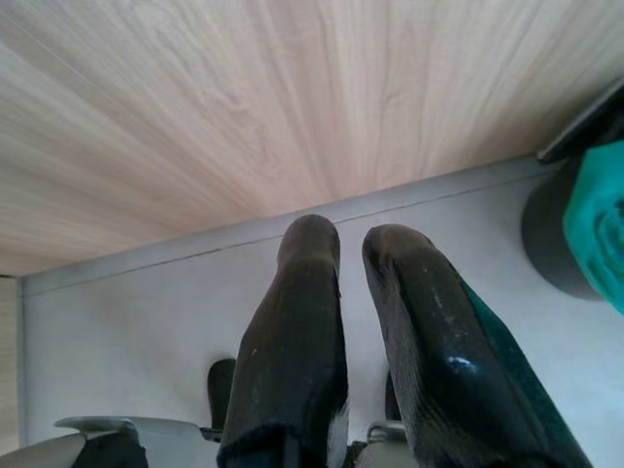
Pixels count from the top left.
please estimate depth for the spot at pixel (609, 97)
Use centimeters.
45.0 cm.
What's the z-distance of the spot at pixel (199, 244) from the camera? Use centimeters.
72.3 cm.
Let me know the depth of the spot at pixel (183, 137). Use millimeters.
367 mm.
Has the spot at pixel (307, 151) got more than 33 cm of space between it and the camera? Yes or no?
Yes.
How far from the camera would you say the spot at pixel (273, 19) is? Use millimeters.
248 mm.
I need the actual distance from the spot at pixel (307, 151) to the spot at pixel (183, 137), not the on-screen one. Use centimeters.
14.1 cm.
